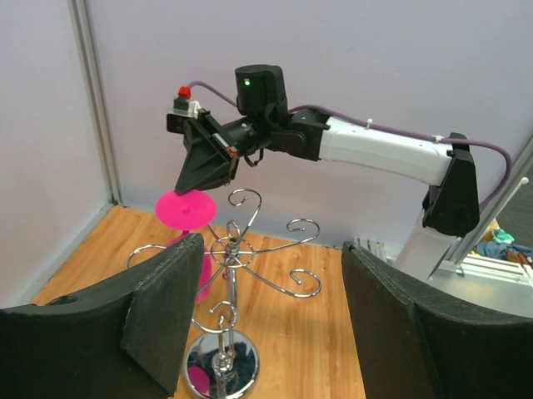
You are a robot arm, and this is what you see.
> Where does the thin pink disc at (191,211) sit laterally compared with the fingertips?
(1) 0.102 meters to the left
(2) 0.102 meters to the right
(1)
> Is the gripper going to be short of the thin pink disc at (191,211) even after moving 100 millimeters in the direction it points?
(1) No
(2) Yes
(2)
